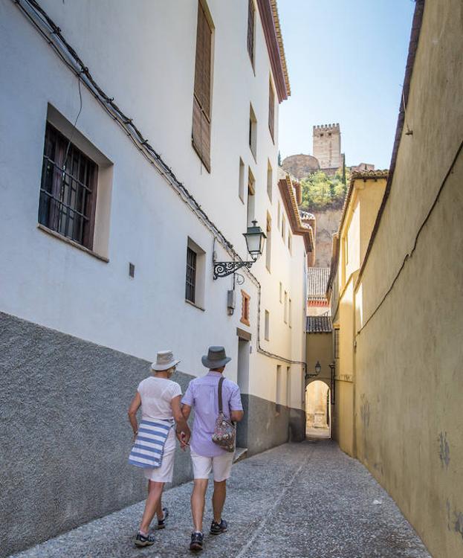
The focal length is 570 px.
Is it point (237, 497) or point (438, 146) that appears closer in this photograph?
point (438, 146)

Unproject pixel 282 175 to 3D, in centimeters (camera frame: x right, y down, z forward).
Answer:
(183, -367, 2027)

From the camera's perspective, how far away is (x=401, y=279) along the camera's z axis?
22.2 feet

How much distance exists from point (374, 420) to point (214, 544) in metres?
5.76

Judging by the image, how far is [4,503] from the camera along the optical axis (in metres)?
3.96

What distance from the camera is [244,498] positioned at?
743 cm

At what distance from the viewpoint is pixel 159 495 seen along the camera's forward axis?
4695mm

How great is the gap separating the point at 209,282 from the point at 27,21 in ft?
20.1

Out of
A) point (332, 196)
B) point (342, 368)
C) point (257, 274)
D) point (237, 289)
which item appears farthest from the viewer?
point (332, 196)

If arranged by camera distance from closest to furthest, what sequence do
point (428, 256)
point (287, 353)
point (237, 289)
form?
point (428, 256), point (237, 289), point (287, 353)

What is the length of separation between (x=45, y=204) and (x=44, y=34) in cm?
139

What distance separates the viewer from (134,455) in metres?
4.73

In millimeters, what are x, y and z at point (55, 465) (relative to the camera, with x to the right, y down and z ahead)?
(-1442, 1524, 4652)

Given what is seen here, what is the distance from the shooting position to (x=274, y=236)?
725 inches

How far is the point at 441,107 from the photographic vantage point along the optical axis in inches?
184

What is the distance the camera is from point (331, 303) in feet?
94.2

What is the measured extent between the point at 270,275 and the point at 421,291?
12.1m

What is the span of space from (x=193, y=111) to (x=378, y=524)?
6.41m

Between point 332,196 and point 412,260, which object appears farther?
point 332,196

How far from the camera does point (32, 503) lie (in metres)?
4.31

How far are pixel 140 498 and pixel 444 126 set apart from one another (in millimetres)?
4967

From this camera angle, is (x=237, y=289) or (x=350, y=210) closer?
(x=237, y=289)

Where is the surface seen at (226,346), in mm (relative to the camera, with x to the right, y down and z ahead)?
(-103, 1332, 11250)
